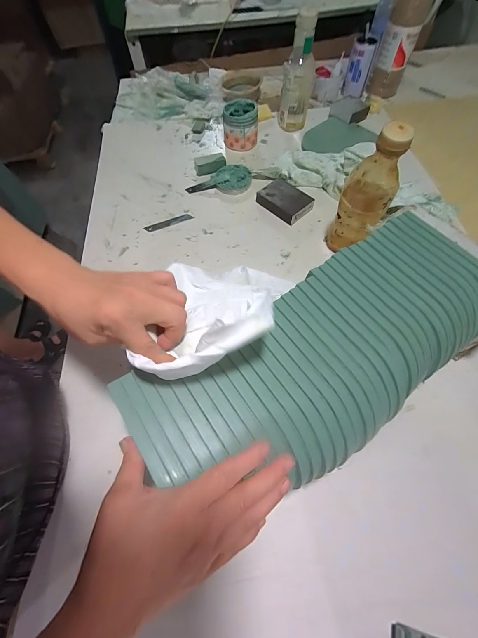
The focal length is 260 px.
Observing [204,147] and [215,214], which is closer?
[215,214]

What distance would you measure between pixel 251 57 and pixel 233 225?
68.5cm

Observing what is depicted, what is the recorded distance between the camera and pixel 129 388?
0.256m

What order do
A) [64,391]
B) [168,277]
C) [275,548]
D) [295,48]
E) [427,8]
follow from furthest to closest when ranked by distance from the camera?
[427,8] > [295,48] > [64,391] > [275,548] > [168,277]

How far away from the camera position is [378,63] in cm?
75.5

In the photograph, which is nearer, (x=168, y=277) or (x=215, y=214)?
(x=168, y=277)

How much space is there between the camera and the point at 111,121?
2.398 ft

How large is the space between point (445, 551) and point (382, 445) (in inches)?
4.51

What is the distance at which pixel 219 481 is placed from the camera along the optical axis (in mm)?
206

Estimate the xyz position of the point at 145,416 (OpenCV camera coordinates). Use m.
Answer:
(-0.088, 0.092, 0.248)

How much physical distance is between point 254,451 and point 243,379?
6.6cm

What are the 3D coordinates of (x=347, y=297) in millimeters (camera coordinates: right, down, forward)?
(124, -25, 301)

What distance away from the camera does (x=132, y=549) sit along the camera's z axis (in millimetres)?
184

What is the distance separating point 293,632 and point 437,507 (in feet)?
0.699

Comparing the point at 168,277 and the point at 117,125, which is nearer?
the point at 168,277

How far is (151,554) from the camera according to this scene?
183mm

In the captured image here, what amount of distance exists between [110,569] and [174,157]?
0.746m

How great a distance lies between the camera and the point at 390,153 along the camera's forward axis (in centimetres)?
33.6

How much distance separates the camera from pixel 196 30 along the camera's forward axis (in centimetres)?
103.7

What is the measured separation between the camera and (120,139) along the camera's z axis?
71.9 cm

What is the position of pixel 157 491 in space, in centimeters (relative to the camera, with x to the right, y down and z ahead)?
(-6.5, 13.7, 20.9)

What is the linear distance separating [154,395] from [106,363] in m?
0.218

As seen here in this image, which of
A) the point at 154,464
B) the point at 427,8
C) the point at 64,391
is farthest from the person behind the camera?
the point at 427,8
